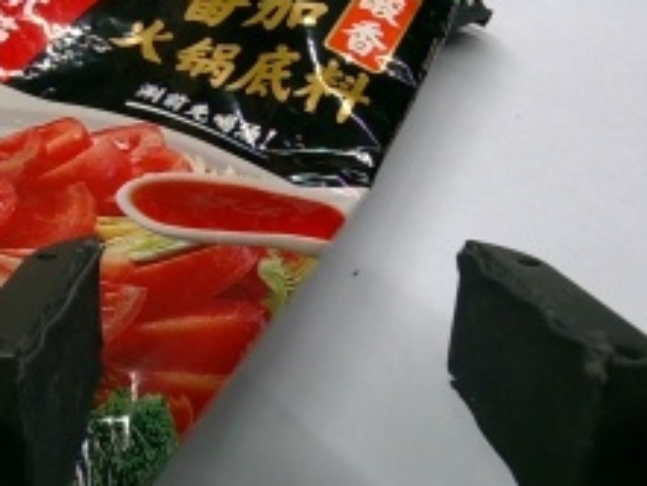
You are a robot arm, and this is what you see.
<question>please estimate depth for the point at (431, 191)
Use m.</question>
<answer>The camera is 0.185 metres from the point at (431, 191).</answer>
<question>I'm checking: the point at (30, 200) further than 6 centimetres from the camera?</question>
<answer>yes</answer>
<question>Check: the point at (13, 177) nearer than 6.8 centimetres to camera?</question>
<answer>no</answer>
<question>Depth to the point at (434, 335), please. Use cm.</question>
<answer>15.5 centimetres from the camera.</answer>
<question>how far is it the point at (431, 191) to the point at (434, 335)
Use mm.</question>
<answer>It's about 47 millimetres.</answer>
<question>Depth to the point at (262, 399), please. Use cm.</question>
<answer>Roughly 13.9 centimetres from the viewpoint.</answer>
